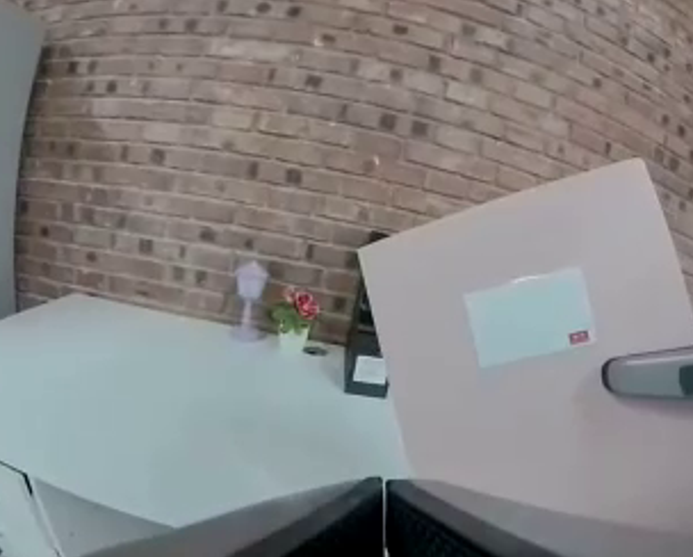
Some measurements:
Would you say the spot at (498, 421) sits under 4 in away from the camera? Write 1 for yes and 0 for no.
0
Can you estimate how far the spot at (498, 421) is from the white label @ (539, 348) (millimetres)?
63 mm.
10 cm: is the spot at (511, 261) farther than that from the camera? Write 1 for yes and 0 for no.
1
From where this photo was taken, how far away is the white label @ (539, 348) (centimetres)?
22.0 cm.
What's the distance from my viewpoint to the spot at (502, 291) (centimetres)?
23.5 cm.
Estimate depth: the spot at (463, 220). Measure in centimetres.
25.5 cm.
